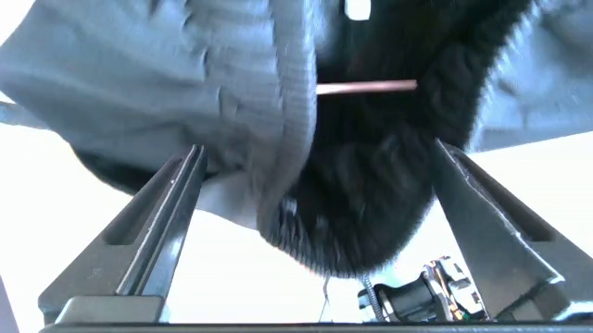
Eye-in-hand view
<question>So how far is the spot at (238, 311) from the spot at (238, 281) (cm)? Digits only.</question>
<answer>11</answer>
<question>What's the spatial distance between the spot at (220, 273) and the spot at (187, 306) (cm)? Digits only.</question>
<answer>19</answer>
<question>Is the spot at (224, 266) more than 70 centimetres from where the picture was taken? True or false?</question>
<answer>true</answer>
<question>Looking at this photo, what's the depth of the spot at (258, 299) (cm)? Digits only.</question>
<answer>118</answer>
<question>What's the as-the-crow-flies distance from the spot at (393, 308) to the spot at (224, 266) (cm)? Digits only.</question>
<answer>68</answer>
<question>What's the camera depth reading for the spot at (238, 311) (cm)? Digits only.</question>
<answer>118</answer>
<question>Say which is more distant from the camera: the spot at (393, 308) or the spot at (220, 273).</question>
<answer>spot at (220, 273)</answer>
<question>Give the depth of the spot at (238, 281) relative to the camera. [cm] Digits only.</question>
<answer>121</answer>
